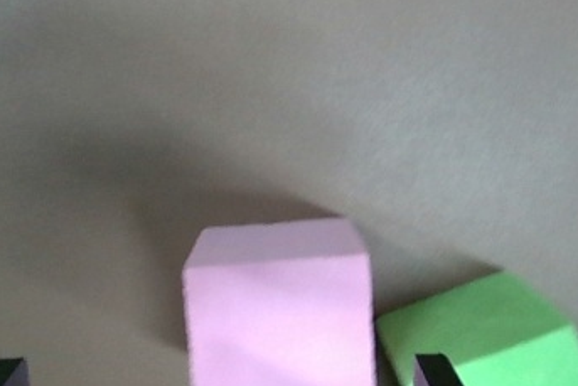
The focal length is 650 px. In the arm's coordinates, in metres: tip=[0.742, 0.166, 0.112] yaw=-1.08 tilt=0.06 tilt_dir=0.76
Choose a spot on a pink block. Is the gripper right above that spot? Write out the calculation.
Pink block: at (280, 292)
Going straight down, the gripper lands at: (235, 295)
Offset right in the picture ≈ 0.015 m
Offset up in the picture ≈ 0.001 m
Picture right, in the arm's axes = (cos(yaw), sin(yaw)) = (cos(-1.08), sin(-1.08)) = (0.471, -0.882)
Picture up, in the arm's axes = (-sin(yaw), cos(yaw)) = (0.882, 0.471)
Move = offset right × picture right + offset up × picture up = 0.015 × (0.471, -0.882) + 0.001 × (0.882, 0.471) = (0.008, -0.013) m
Target = tip + move = (0.742, 0.166) + (0.008, -0.013) = (0.750, 0.153) m
Length of the move = √(0.008² + (-0.013)²) = 0.015 m
Lined up (within 0.02 m)? 0.015 < 0.02, so yes
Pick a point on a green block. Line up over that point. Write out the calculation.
Green block: at (519, 359)
Going straight down, the gripper lands at: (235, 295)
Offset right in the picture ≈ 0.097 m
Offset up in the picture ≈ -0.025 m
Picture right, in the arm's axes = (cos(yaw), sin(yaw)) = (cos(-1.08), sin(-1.08)) = (0.471, -0.882)
Picture up, in the arm's axes = (-sin(yaw), cos(yaw)) = (0.882, 0.471)
Move = offset right × picture right + offset up × picture up = 0.097 × (0.471, -0.882) + (-0.025) × (0.882, 0.471) = (0.024, -0.097) m
Target = tip + move = (0.742, 0.166) + (0.024, -0.097) = (0.766, 0.069) m
Length of the move = √(0.024² + (-0.097)²) = 0.100 m
Lined up already (within 0.02 m)? 0.100 ≥ 0.02, so no
